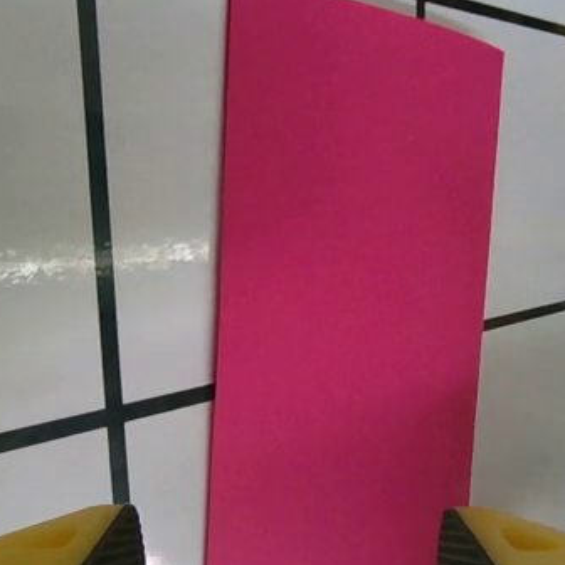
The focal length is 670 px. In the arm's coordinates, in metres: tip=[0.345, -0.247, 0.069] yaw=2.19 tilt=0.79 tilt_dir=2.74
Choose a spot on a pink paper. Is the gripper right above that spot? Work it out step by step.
Pink paper: at (360, 118)
Going straight down, the gripper lands at: (105, 442)
Offset right in the picture ≈ 0.072 m
Offset up in the picture ≈ 0.074 m
Picture right, in the arm's axes = (cos(yaw), sin(yaw)) = (cos(2.19), sin(2.19)) = (-0.580, 0.814)
Picture up, in the arm's axes = (-sin(yaw), cos(yaw)) = (-0.814, -0.580)
Move = offset right * picture right + offset up * picture up = 0.072 * (-0.580, 0.814) + 0.074 * (-0.814, -0.580) = (-0.102, 0.016) m
Target = tip + move = (0.345, -0.247) + (-0.102, 0.016) = (0.243, -0.231) m
Length of the move = sqrt((-0.102)^2 + 0.016^2) = 0.103 m
Lined up (within 0.02 m)? 0.103 >= 0.02, so no
